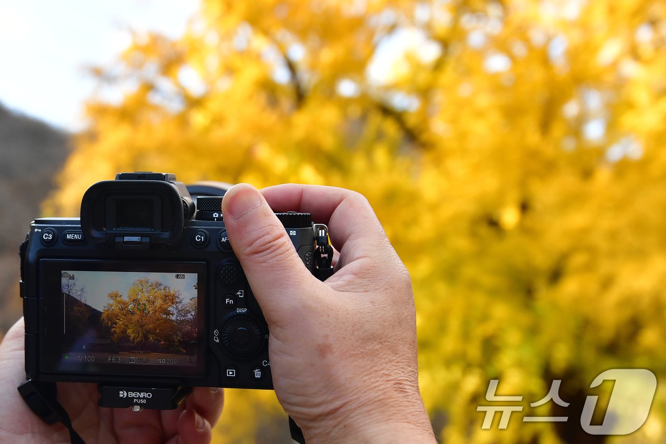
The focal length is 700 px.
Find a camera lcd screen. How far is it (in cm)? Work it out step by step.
Position in the image: (124, 318)
Edge pixels: (46, 315), (201, 320)
Apparent size = √((201 - 46)² + (320 - 315)²) = 155 px
Physical size ≈ 6.6 cm
Distance = focal length × physical size / apparent size = 700 × 6.6 / 155 = 29.8 cm
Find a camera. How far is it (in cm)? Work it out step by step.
Position in the image: (147, 294)
Edge pixels: (22, 297), (331, 273)
Apparent size = √((331 - 22)² + (297 - 273)²) = 310 px
Physical size ≈ 13.1 cm
Distance = focal length × physical size / apparent size = 700 × 13.1 / 310 = 29.6 cm
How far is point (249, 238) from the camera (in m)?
0.275
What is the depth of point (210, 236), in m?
0.298
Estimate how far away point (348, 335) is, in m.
0.270
